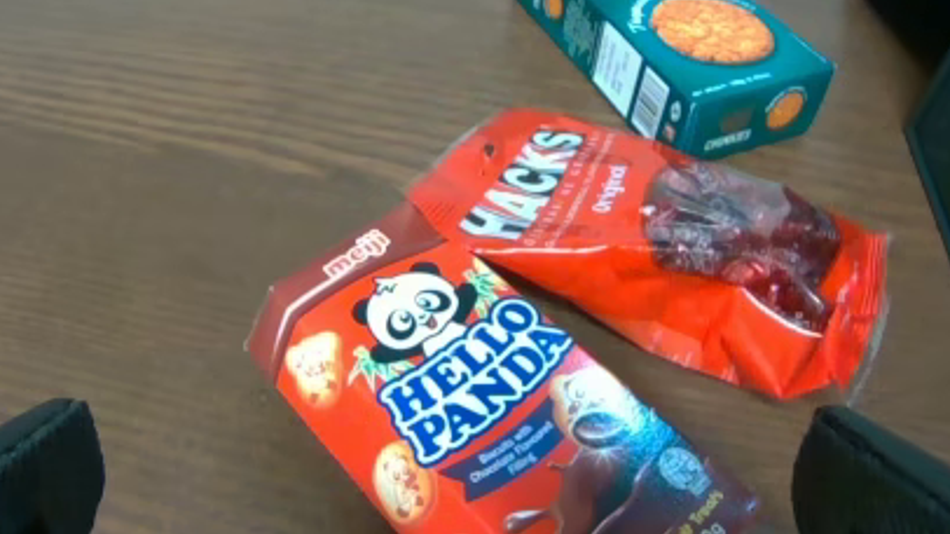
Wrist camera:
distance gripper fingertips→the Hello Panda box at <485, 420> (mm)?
approximately 115 millimetres
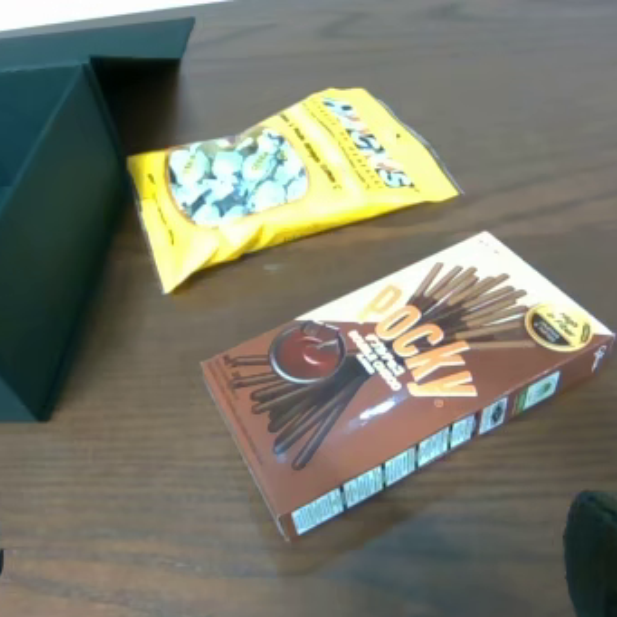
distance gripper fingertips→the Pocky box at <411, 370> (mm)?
approximately 145 millimetres
